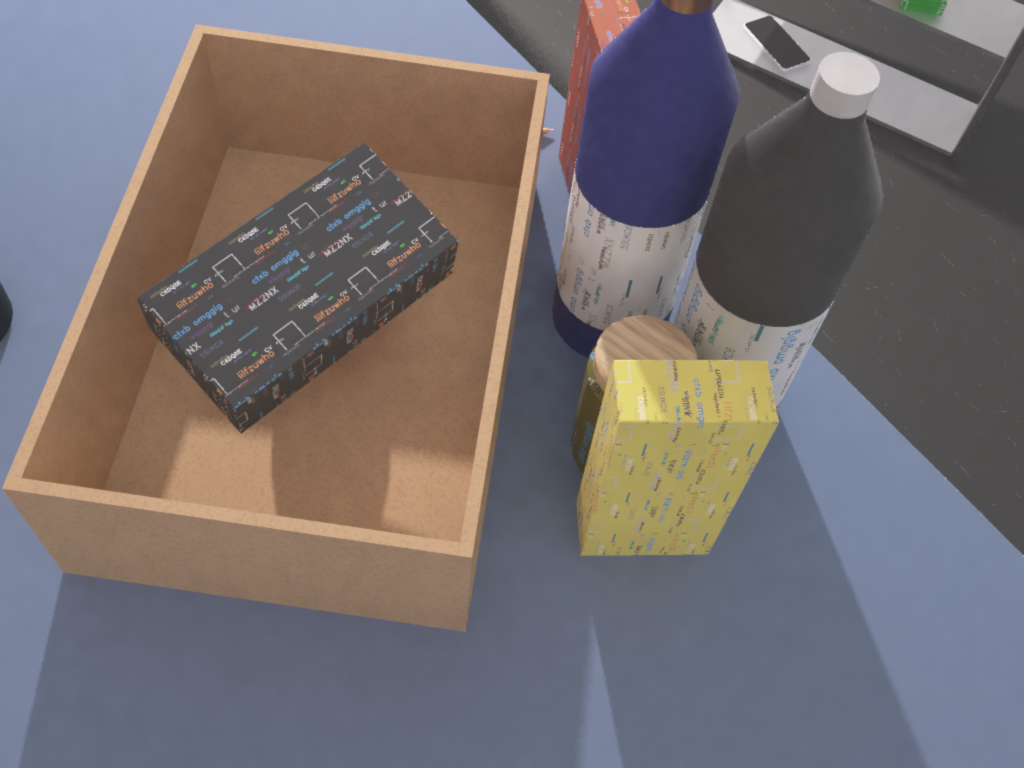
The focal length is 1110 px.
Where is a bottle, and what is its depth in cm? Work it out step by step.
Pixel: (786, 226)
Edges: (719, 181), (858, 253)
Apparent size = √((858 - 719)² + (253 - 181)²) = 157 px
True size ≈ 8.6 cm
Depth = focal length × true size / apparent size = 1110 × 8.6 / 157 = 60.8 cm
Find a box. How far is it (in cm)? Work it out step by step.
Pixel: (299, 285)
Edges: (185, 368), (413, 195)
Apparent size = √((413 - 185)² + (368 - 195)²) = 286 px
True size ≈ 18.1 cm
Depth = focal length × true size / apparent size = 1110 × 18.1 / 286 = 70.2 cm
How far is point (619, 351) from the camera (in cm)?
68.1
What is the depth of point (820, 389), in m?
0.822
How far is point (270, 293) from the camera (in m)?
0.682
